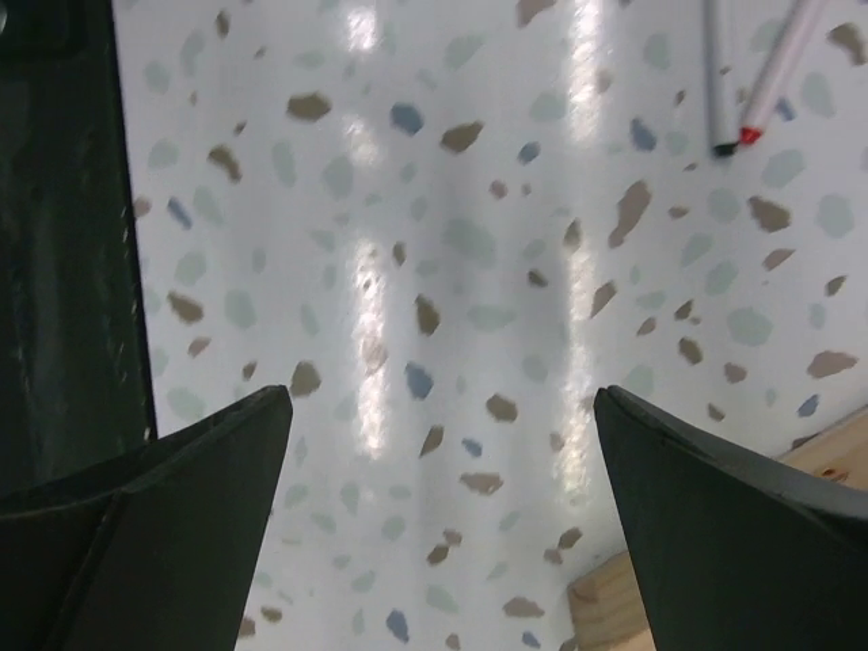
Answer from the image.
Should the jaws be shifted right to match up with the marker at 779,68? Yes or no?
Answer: yes
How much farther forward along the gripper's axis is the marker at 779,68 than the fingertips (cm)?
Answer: about 14.5 cm
